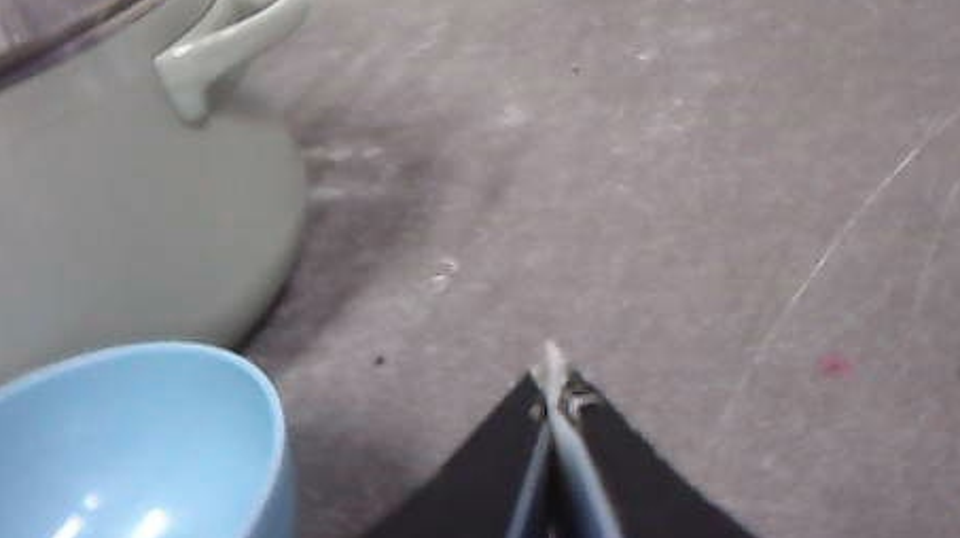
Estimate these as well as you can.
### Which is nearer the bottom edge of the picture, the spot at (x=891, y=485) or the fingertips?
the spot at (x=891, y=485)

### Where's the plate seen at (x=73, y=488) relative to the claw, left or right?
left

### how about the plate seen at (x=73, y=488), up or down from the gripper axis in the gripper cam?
down

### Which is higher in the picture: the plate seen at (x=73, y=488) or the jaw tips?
the jaw tips

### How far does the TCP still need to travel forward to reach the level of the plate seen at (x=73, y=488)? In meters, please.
0.122 m

